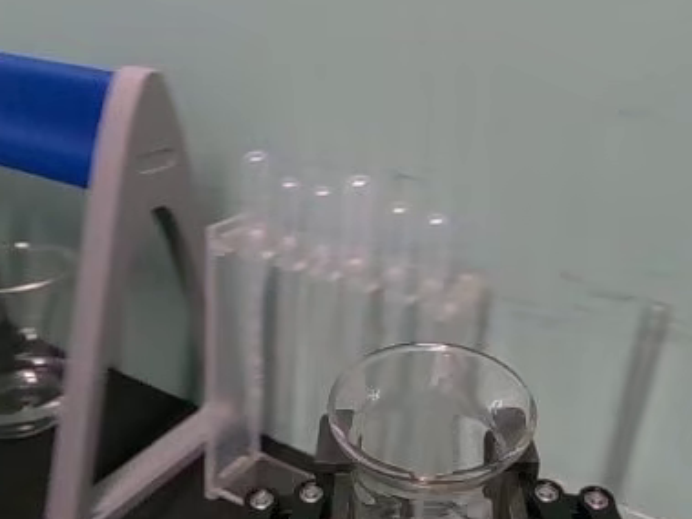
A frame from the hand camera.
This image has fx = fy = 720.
The surface at (46, 455) and the surface at (459, 328) sit about 31 centimeters from each other.
In this image, the depth of the surface at (587, 419) is roughly 41 centimeters.
The camera is separated from the surface at (387, 340) by 46 centimeters.
As the crow flies, the surface at (245, 251) to the surface at (218, 492) is 17 centimeters.
Between the surface at (46, 455) and the surface at (645, 463), the lens is nearest to the surface at (645, 463).
The distance from the surface at (645, 463) to the surface at (387, 340) is 16 centimeters.
